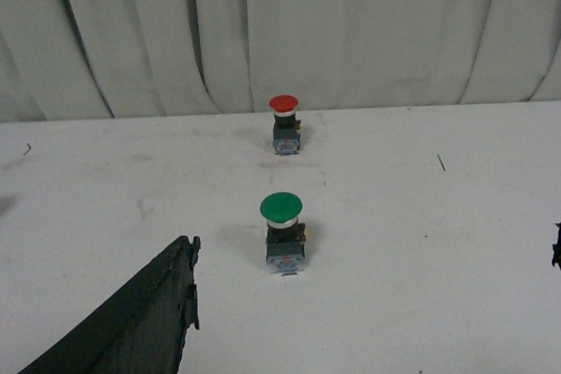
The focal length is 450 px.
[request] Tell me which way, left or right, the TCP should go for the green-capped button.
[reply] left
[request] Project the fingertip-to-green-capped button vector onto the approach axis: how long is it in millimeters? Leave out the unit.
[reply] 240
